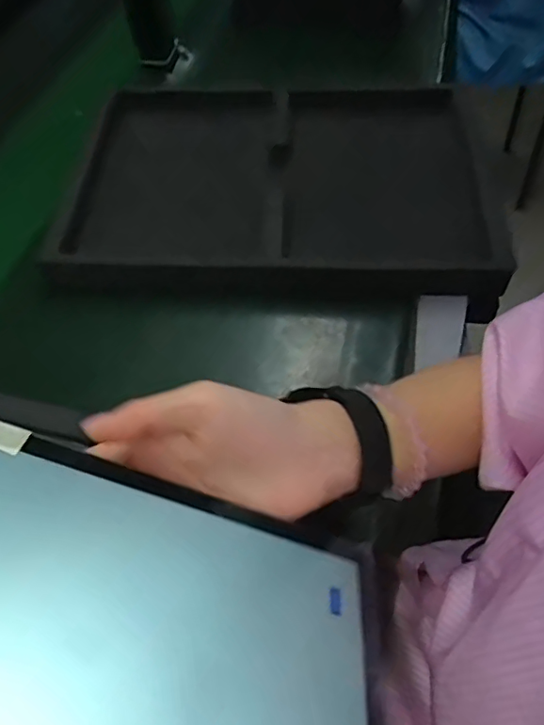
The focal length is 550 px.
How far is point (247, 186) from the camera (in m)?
0.54
